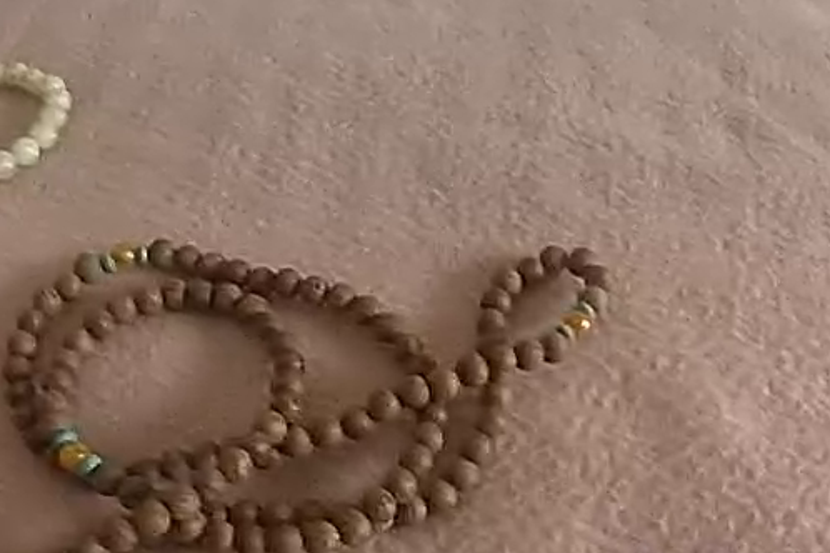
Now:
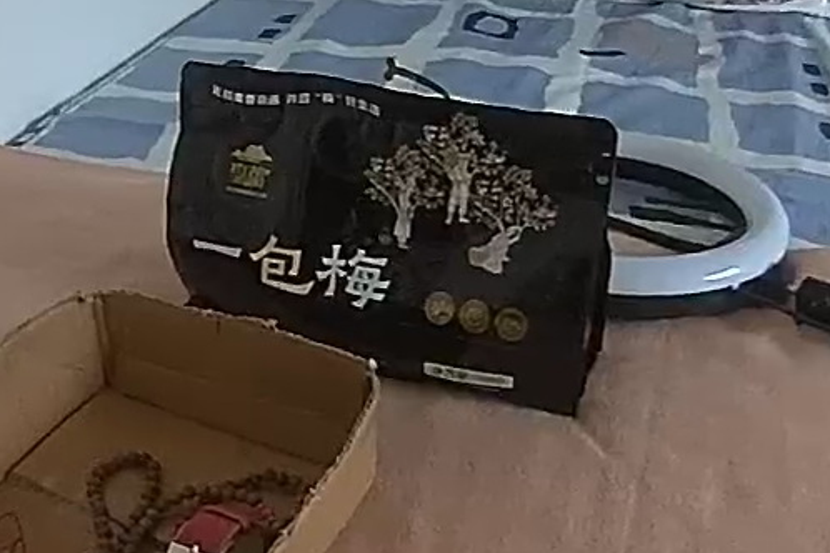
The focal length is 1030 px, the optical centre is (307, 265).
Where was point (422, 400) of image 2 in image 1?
out of view
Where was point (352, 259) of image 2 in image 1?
out of view
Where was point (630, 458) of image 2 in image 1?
out of view
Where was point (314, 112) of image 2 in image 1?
out of view
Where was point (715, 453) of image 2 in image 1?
out of view
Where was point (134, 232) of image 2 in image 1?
out of view
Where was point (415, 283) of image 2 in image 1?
out of view
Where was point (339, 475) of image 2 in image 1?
out of view
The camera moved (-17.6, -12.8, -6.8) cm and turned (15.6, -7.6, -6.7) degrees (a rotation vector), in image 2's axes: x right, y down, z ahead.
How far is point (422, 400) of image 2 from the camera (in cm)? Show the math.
Match in image 1: out of view, so can't triangulate
Depth by eye ≈ 52.2 cm
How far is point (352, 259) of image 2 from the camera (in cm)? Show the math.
Match in image 1: out of view, so can't triangulate
Depth by eye ≈ 52.9 cm
